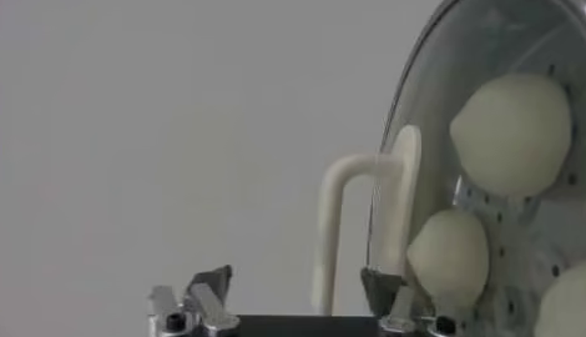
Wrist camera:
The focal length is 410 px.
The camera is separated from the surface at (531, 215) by 10.0 in.
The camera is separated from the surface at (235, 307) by 23.2 in.
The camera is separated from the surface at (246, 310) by 23.1 in.
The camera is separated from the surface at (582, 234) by 8.5 in.
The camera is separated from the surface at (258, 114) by 22.1 in.
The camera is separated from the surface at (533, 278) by 9.7 in.
